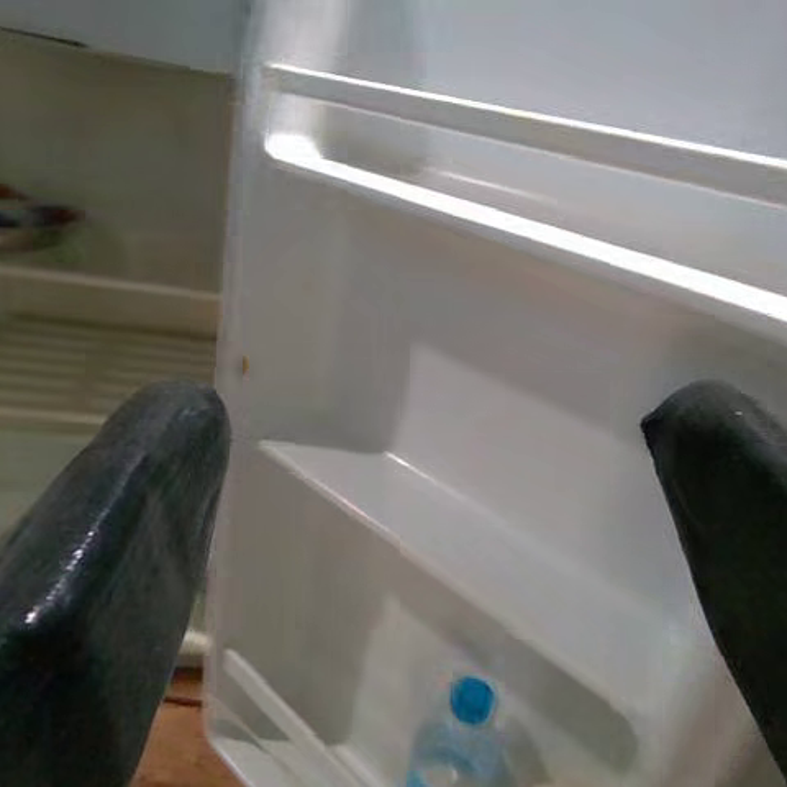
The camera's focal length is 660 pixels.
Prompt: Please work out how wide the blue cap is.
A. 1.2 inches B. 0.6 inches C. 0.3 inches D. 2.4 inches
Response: A.

